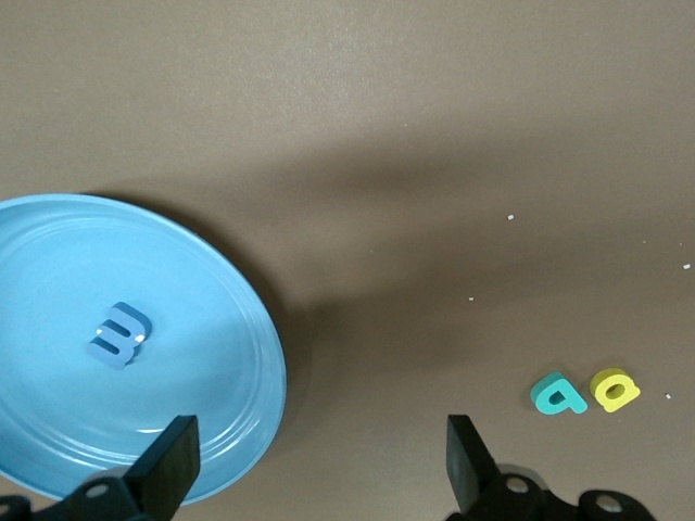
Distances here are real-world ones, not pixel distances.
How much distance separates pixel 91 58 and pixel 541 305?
0.27 metres

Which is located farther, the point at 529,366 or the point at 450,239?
the point at 529,366

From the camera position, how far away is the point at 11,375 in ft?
0.80

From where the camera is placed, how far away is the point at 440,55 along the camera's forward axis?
0.655ft

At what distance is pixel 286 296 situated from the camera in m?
0.24

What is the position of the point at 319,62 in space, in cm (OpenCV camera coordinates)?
(-1.5, -9.7, 20.0)

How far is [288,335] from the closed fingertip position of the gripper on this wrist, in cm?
8.9

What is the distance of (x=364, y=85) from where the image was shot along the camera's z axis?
0.668 ft

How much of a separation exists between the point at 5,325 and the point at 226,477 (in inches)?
6.02

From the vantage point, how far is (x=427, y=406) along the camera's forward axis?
265 millimetres

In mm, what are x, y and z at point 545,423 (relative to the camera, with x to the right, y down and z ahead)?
(126, 103, 270)

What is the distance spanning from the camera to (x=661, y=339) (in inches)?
9.86

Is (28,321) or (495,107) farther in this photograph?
(28,321)

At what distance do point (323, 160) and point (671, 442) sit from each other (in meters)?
0.29

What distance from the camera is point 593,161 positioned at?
0.708ft

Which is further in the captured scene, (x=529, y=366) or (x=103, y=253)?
(x=529, y=366)

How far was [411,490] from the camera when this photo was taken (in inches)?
11.30

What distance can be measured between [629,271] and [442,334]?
4.36 inches

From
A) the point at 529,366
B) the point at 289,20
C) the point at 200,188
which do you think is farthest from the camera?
the point at 529,366

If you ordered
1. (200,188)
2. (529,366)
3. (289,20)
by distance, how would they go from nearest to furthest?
(289,20) → (200,188) → (529,366)

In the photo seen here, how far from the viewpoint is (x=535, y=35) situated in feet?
0.65

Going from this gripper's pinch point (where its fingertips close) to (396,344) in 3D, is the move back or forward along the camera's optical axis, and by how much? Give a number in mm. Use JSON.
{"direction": "forward", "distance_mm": 86}

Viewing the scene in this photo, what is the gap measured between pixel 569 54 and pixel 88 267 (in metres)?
0.27

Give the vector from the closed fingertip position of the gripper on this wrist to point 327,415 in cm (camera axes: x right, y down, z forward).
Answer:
(-0.5, 3.3, 10.2)

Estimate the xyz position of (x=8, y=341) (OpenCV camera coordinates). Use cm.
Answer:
(-19.6, 4.3, 23.8)

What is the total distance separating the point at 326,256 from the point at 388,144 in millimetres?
68

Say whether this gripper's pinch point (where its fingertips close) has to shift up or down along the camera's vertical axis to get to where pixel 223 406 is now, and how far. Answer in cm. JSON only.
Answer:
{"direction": "down", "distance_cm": 2.3}
